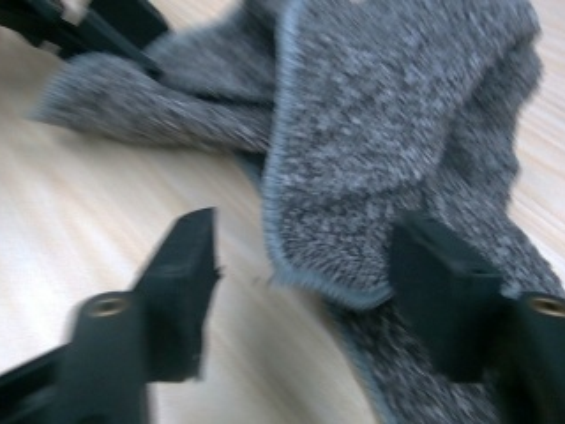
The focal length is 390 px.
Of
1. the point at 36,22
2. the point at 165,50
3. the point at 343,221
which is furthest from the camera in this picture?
the point at 165,50

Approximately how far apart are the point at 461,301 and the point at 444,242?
1.4 centimetres

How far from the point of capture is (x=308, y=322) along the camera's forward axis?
14.7 cm

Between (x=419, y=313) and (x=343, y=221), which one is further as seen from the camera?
(x=343, y=221)

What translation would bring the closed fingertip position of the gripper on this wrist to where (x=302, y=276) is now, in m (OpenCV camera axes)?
(0.002, 0.015, 0.016)

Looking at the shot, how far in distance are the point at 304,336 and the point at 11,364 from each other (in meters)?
0.11

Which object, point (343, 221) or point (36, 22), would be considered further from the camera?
point (36, 22)

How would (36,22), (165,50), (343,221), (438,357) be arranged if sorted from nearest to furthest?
(438,357), (343,221), (36,22), (165,50)

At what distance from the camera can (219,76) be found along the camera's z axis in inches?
7.64

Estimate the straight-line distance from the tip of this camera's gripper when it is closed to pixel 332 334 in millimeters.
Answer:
54

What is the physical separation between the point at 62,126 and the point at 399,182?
15.8cm

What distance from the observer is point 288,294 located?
0.15m

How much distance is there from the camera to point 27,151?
17.9 cm

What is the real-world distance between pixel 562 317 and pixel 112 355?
0.07 metres

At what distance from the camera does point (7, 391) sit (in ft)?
0.20

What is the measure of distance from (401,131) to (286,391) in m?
0.10

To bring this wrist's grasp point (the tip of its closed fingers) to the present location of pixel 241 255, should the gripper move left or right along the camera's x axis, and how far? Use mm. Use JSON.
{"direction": "left", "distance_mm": 22}

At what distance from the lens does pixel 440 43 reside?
0.481 ft

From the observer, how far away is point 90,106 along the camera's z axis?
6.68 inches

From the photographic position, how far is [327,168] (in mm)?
137

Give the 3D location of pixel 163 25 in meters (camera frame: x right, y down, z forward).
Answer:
(-0.063, -0.099, 0.201)

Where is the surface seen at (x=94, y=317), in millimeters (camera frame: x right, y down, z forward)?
(-31, 17, 62)

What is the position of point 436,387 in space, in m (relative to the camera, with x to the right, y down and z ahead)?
(0.052, 0.060, 0.131)

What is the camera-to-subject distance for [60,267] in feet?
0.50

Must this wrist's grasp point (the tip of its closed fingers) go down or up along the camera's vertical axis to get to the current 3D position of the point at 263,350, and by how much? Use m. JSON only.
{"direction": "down", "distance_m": 0.045}

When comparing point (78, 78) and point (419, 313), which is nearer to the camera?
point (419, 313)

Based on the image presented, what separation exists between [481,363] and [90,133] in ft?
0.60
